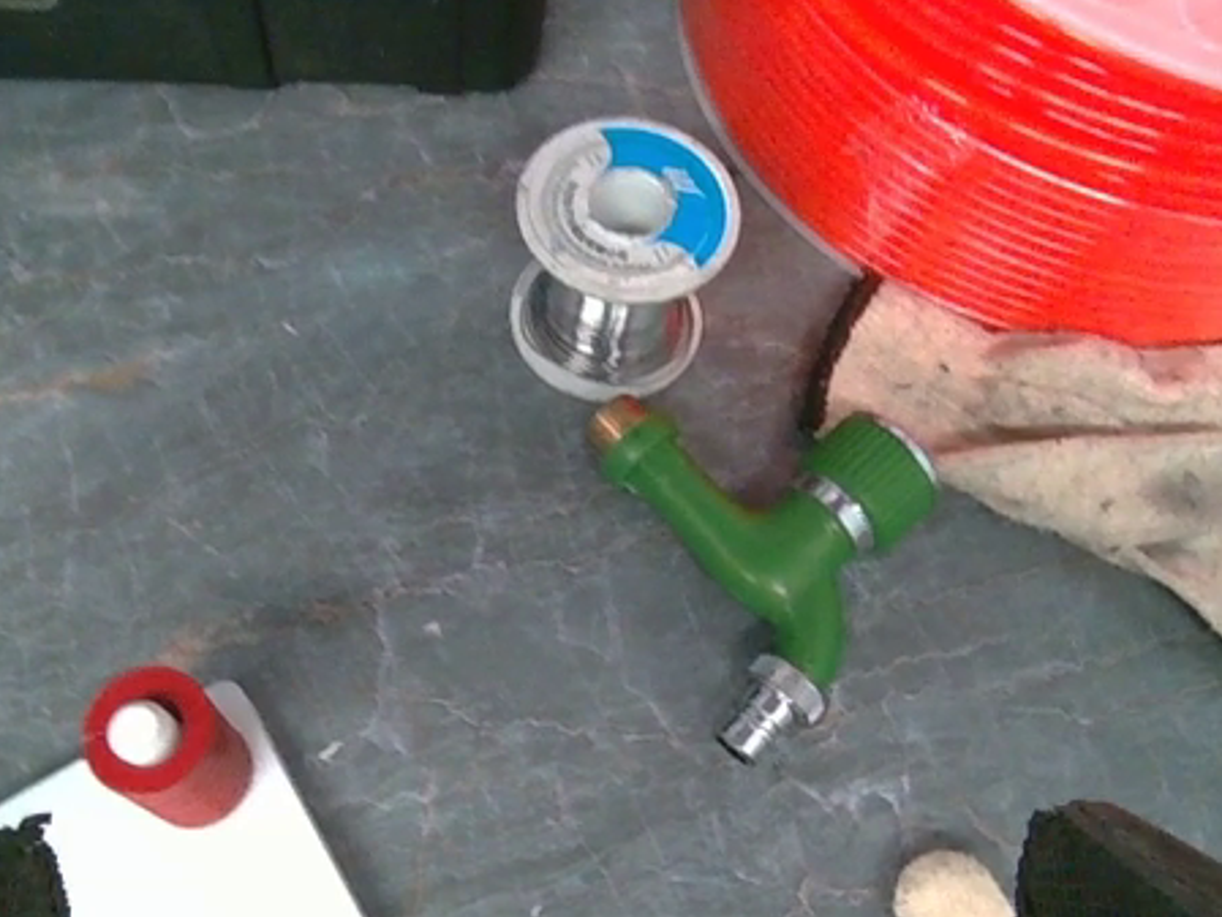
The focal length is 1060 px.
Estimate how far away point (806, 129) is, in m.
0.345
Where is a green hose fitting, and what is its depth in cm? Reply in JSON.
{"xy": [869, 485], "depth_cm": 30.4}
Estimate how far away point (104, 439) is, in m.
0.337
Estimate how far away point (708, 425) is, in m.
0.347
